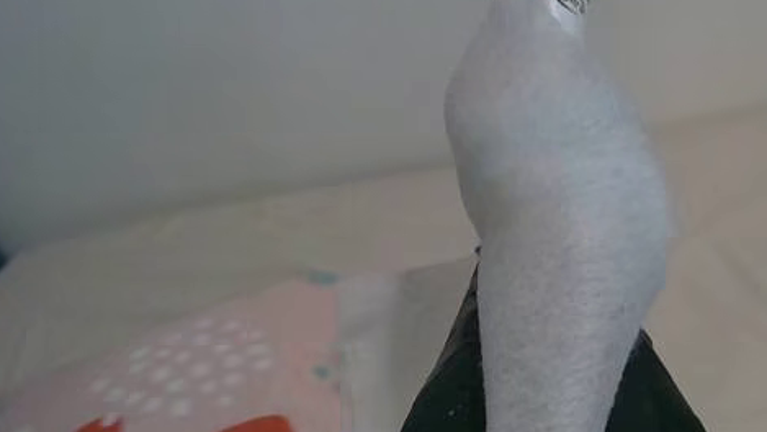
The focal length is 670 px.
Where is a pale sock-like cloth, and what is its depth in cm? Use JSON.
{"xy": [556, 166], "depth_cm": 7.4}
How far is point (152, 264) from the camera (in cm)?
82.6
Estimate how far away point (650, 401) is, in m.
0.064
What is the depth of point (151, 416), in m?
0.455
